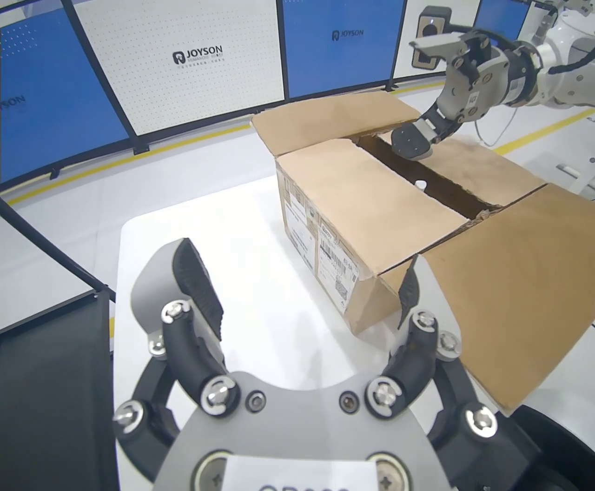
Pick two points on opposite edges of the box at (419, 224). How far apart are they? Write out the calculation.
Real size ≈ 32.5 cm
Edges: (364, 329), (465, 141)
Size in the image = √((465 − 364)² + (329 − 141)²) = 213 px
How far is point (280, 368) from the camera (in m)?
0.295
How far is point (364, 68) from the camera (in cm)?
245.7
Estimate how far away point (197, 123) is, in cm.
207.2
